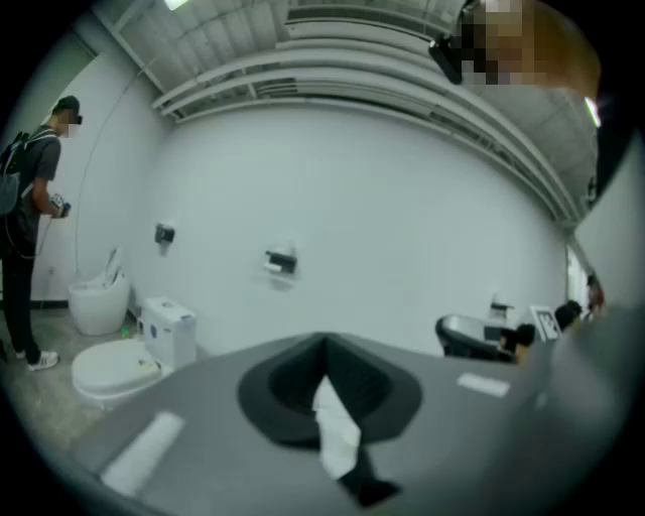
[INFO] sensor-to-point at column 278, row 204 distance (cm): 97.1
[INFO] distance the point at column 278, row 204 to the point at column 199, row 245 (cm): 69.7
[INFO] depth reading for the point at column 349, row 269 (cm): 90.7
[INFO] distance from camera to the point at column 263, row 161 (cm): 101.1
